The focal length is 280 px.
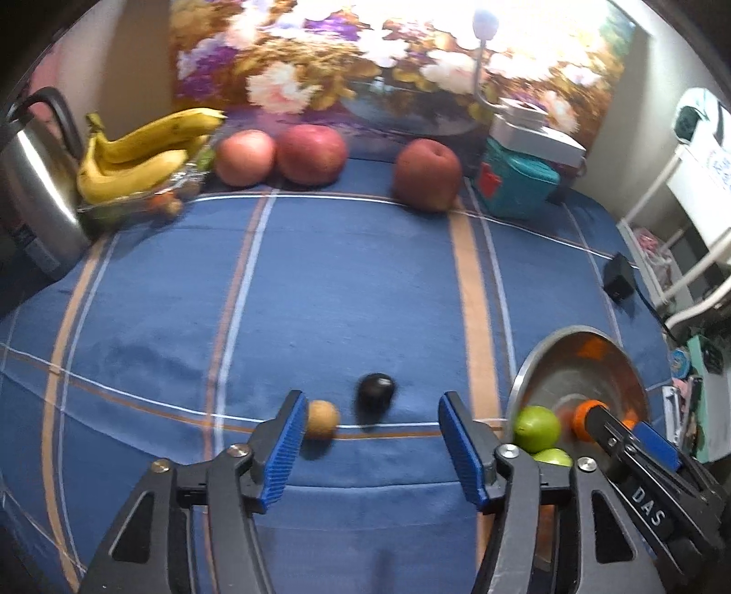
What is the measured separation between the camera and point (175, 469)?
63 millimetres

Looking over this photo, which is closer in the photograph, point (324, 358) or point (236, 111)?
point (324, 358)

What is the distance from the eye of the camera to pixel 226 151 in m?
0.23

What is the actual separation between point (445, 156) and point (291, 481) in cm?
31.7

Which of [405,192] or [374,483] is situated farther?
[405,192]

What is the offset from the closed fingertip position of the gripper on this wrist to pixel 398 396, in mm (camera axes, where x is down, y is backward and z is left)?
(20, -69, -21)

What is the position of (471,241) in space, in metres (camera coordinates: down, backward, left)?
(-0.085, -0.276, -0.108)

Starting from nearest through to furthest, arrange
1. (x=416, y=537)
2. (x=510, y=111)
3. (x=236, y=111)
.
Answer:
(x=416, y=537)
(x=510, y=111)
(x=236, y=111)

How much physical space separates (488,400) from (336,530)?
153mm

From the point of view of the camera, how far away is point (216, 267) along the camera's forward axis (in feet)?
0.74

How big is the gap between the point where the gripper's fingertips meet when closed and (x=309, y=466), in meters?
0.09

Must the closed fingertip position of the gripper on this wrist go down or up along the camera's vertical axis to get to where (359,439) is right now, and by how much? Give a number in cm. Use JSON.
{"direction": "down", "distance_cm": 4.7}

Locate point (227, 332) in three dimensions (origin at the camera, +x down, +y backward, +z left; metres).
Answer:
(0.009, -0.202, 0.113)

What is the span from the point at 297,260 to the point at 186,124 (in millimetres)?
198

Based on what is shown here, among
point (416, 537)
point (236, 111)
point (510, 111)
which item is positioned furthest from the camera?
point (236, 111)

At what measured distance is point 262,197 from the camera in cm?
26.5

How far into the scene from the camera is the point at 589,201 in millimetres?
399

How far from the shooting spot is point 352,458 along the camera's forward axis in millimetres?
177

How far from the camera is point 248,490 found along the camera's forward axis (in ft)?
0.20

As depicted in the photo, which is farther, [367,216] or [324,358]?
[367,216]

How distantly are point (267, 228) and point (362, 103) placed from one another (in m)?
0.19

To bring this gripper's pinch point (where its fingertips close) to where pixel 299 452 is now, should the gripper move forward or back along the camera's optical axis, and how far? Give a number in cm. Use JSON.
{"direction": "forward", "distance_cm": 4.3}

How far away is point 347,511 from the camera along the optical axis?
0.523ft

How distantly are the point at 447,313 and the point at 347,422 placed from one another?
122 mm

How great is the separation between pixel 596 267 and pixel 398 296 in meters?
0.32

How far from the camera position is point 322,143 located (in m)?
0.24

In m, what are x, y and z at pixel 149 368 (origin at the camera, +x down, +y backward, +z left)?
(0.039, -0.177, 0.183)
